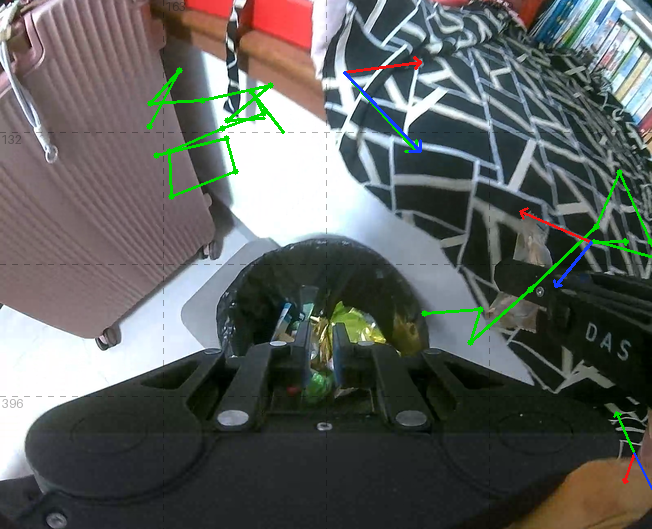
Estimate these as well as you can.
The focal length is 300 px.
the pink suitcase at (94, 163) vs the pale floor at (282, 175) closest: The pink suitcase.
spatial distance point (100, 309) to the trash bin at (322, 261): 561 millimeters.
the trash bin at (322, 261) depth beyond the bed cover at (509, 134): 267 millimeters.
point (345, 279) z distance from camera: 519 millimeters.
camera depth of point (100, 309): 587 millimeters.
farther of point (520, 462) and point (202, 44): Point (202, 44).
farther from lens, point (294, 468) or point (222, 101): Point (222, 101).
